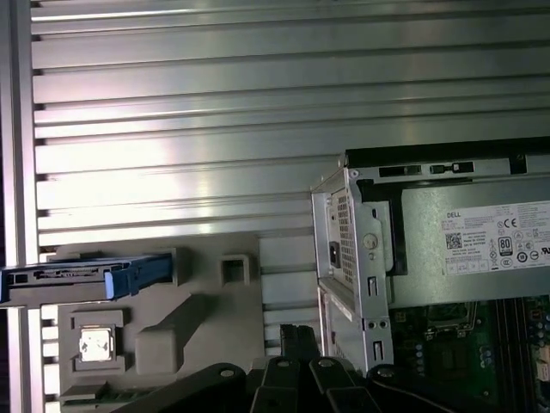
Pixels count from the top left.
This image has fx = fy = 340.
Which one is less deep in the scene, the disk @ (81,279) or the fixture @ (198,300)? the disk
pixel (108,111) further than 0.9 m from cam no
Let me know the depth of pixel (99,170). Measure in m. 0.374 m
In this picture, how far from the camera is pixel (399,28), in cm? 38.9 cm
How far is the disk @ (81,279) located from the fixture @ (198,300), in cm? 15.2 cm
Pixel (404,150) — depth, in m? 0.211 m
